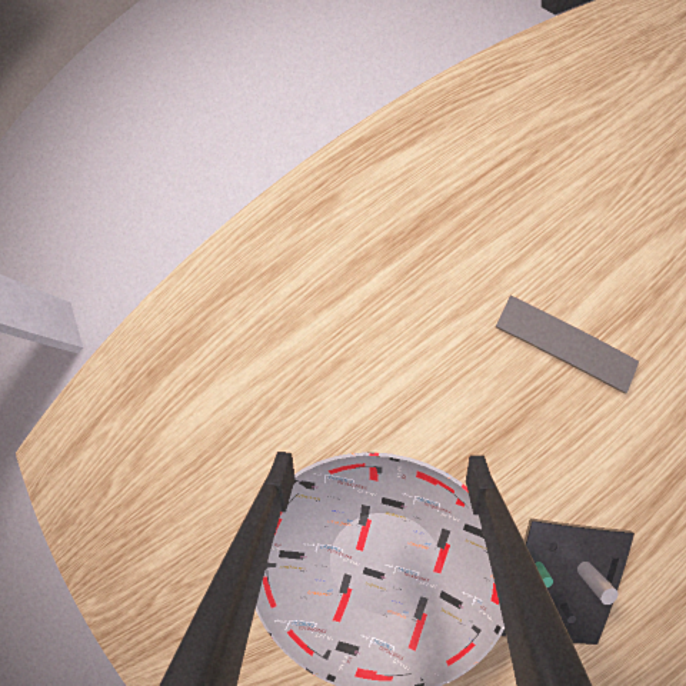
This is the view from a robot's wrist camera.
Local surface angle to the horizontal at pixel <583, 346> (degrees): 0
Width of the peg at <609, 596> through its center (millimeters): 10
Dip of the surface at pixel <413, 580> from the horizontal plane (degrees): 0
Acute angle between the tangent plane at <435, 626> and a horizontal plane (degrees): 39
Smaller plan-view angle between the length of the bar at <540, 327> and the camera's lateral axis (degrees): 30
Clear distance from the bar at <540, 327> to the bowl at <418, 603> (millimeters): 99
